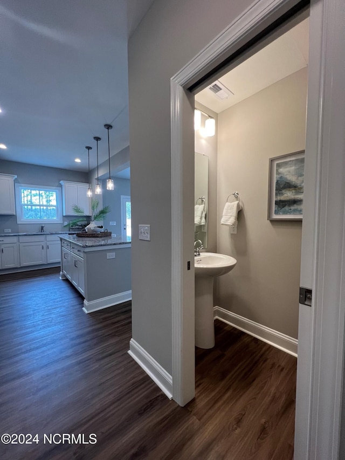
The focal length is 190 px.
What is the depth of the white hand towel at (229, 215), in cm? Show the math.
Edge pixels: (237, 200), (229, 226)
Physical size ≈ 30.4 cm
Size in pixels = sqrt((237 - 229)^2 + (226 - 200)^2) = 27 px
Distance from the camera = focal length * physical size / size in pixels = 190 * 30.4 / 27 = 213.9 cm
